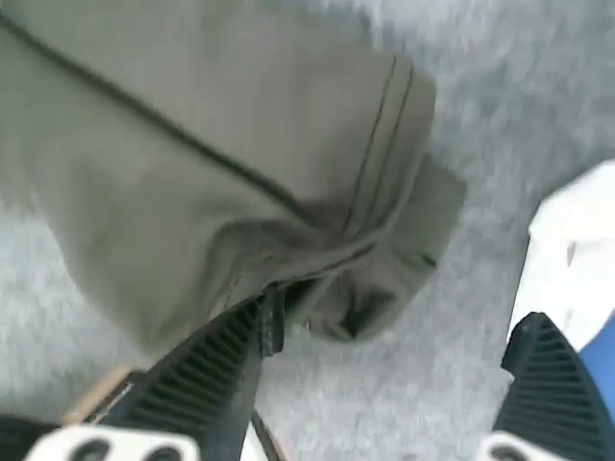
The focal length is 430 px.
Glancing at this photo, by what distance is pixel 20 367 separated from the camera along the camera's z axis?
23.9cm

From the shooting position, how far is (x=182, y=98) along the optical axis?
173 millimetres

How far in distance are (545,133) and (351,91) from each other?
0.292 ft

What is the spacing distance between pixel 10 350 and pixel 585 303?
0.29 m

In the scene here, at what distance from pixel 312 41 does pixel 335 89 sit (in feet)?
0.07

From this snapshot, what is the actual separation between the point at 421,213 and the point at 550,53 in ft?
0.27

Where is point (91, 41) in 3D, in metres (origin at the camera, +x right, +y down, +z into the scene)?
(-0.086, -0.072, 0.166)

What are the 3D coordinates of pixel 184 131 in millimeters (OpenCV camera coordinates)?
(-54, -41, 178)

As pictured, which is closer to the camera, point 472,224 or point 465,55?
point 465,55

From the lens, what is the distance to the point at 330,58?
0.562 feet

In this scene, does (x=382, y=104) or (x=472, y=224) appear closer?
(x=382, y=104)

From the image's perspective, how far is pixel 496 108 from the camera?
0.19 meters

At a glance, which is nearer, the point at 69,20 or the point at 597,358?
the point at 69,20

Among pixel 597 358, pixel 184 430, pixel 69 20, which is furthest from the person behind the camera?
pixel 597 358

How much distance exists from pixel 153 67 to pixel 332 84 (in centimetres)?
7.0

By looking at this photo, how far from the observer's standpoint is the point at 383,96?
176mm

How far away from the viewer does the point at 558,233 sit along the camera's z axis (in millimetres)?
188

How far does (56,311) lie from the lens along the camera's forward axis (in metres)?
0.22

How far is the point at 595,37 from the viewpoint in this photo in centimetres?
17.6

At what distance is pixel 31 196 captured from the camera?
19.6cm

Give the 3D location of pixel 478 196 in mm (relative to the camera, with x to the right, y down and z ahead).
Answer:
(75, -16, 202)

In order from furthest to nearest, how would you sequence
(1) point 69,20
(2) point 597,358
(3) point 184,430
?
(2) point 597,358, (1) point 69,20, (3) point 184,430

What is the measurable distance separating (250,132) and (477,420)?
0.21m
